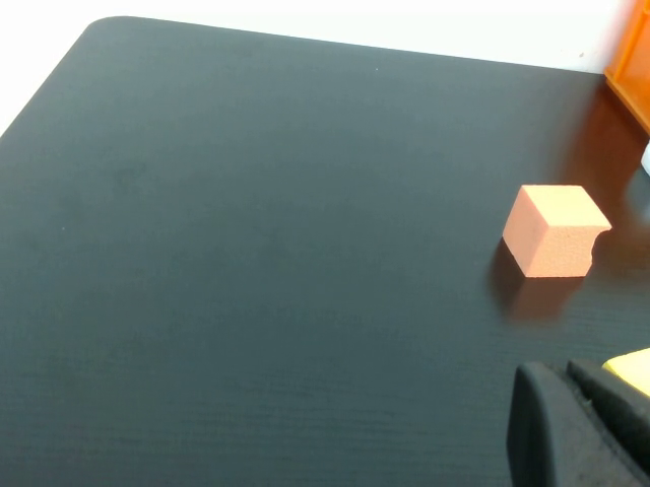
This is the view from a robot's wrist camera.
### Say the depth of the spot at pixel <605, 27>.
0.564 metres.

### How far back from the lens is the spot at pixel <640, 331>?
0.323 metres.

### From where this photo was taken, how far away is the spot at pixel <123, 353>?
0.275 metres.

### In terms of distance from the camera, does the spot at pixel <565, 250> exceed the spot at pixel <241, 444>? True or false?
True.

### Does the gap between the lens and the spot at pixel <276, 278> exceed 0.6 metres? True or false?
False.

